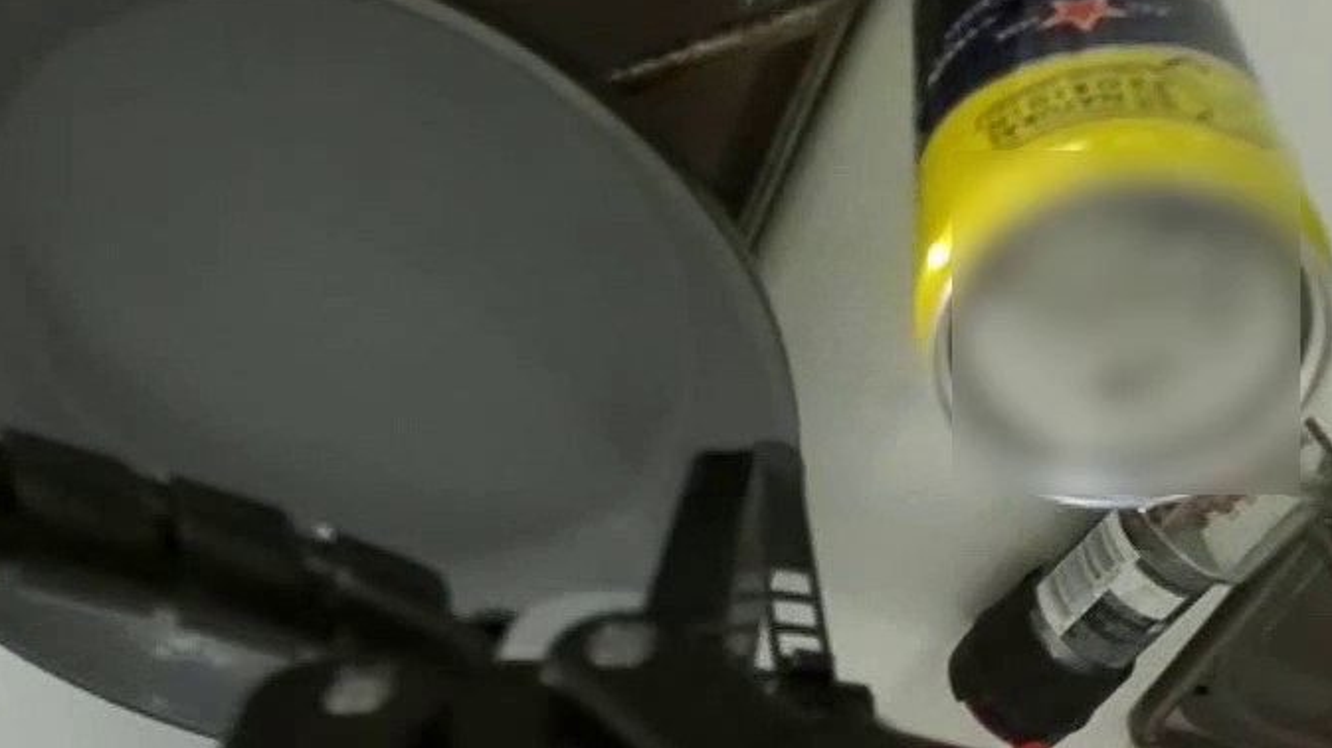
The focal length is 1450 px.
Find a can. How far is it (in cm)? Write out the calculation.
Position in the image: (1125, 242)
Edge pixels: (920, 166), (1296, 168)
Size in pixels = √((1296 - 920)² + (168 - 166)²) = 376 px
Actual size ≈ 5.2 cm
Depth = focal length · actual size / size in pixels = 1450 · 5.2 / 376 = 20.1 cm
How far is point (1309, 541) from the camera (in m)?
0.402
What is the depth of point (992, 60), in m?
0.216
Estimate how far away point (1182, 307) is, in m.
0.195
